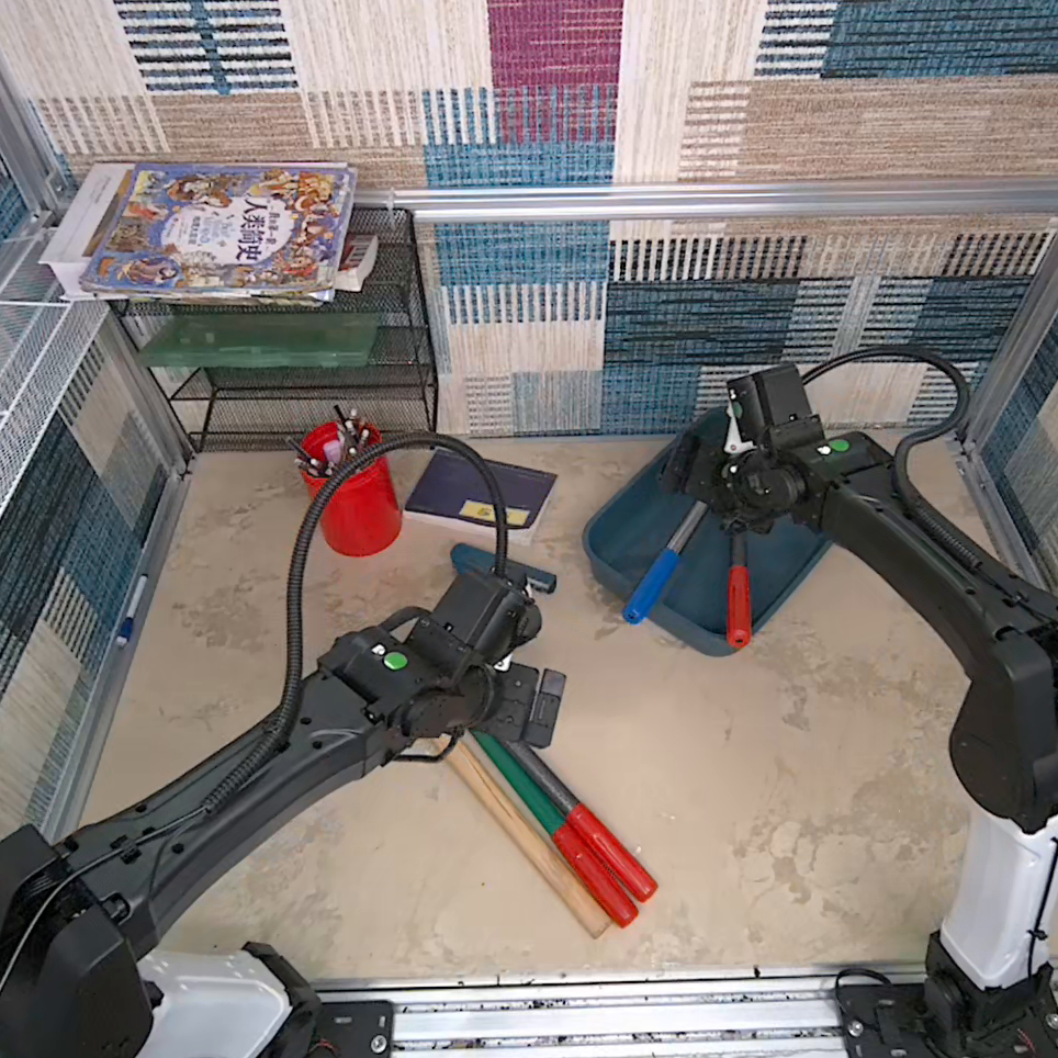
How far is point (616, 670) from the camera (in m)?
1.007
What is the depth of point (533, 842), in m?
0.851
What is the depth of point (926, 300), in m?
1.106
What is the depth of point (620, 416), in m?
1.253
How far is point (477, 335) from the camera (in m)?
1.131
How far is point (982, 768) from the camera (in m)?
0.540
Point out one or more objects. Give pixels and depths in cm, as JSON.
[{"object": "black wire mesh shelf", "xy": [401, 374], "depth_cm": 117.0}]
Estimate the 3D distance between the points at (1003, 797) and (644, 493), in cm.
62.9
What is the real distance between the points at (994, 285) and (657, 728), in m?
0.726
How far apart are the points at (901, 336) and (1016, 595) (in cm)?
70.9
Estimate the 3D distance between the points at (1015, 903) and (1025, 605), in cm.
22.5
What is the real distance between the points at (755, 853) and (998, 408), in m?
0.755
